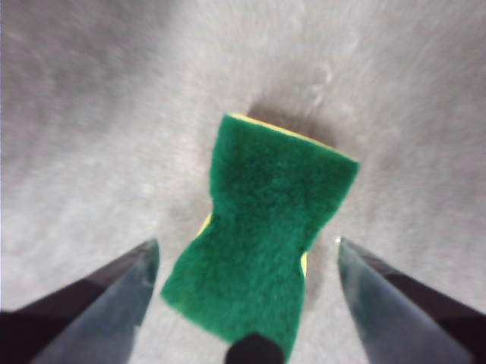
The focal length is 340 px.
What is the full left/right, up/down, forward/back move of the jaws toward the sponge at pixel 281,182? Don't use digits.
One centimetre right; two centimetres up; three centimetres forward
